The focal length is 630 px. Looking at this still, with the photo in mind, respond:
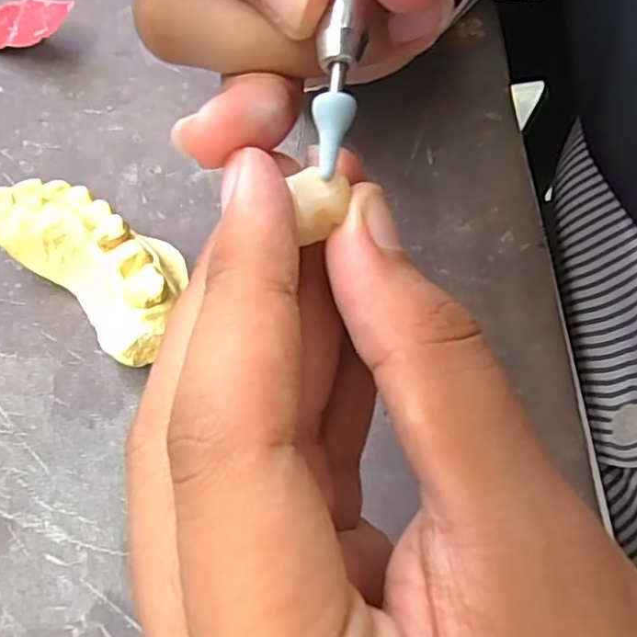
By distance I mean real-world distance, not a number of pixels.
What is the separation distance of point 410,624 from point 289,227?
53mm

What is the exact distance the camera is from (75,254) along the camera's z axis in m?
0.177

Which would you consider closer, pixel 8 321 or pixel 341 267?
pixel 341 267

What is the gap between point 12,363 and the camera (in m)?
0.176

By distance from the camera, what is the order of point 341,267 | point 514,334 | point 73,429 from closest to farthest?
point 341,267, point 73,429, point 514,334

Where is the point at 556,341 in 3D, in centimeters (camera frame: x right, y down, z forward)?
(7.4, 0.7, 20.7)

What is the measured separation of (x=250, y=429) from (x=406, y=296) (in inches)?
1.28

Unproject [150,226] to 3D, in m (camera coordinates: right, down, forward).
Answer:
(-0.055, -0.030, 0.200)

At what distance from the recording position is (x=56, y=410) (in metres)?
0.173

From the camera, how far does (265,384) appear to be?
0.074 meters

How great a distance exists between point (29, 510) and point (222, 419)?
120mm

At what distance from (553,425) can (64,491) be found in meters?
0.143

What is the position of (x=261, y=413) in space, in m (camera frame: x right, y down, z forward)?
(-0.007, 0.011, 0.073)

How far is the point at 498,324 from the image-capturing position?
206 mm

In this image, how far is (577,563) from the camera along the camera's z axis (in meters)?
0.084

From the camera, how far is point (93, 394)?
17.7 centimetres

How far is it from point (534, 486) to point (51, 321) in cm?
14.7

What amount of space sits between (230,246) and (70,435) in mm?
115

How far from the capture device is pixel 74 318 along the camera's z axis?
184 mm

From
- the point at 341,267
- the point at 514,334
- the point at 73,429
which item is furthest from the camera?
the point at 514,334

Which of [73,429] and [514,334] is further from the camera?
[514,334]

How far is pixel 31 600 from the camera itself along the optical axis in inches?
6.10
